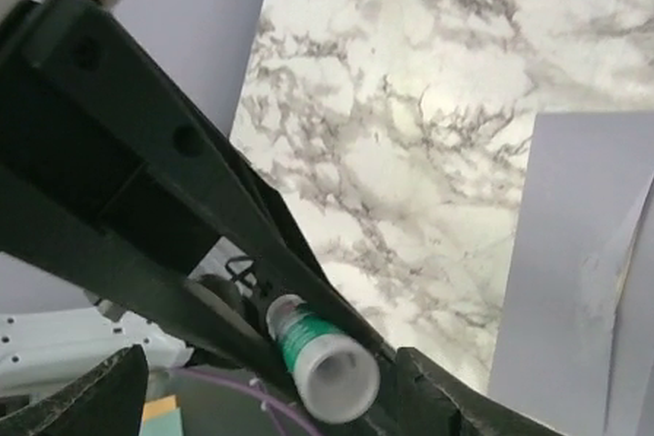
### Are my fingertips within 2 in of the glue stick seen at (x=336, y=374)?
Yes.

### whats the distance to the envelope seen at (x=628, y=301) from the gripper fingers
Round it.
12 in, roughly.

